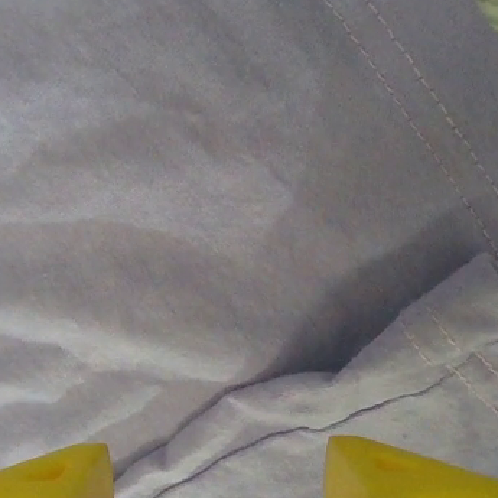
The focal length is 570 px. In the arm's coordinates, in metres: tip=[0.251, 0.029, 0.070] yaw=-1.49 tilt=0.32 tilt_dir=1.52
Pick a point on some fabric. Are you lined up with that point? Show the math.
Fabric: at (163, 155)
Going straight down, the gripper lands at: (287, 304)
Offset right in the image ≈ -0.032 m
Offset up in the image ≈ 0.038 m
Image right, in the arm's axes = (cos(yaw), sin(yaw)) = (cos(-1.49), sin(-1.49)) = (0.081, -0.997)
Image up, in the arm's axes = (-sin(yaw), cos(yaw)) = (0.997, 0.081)
Move = offset right * image right + offset up * image up = -0.032 * (0.081, -0.997) + 0.038 * (0.997, 0.081) = (0.035, 0.035) m
New position = tip + move = (0.251, 0.029) + (0.035, 0.035) = (0.286, 0.064) m
Distance to move = sqrt(0.035^2 + 0.035^2) = 0.049 m
Lined up (within 0.02 m)? 0.049 >= 0.02, so no
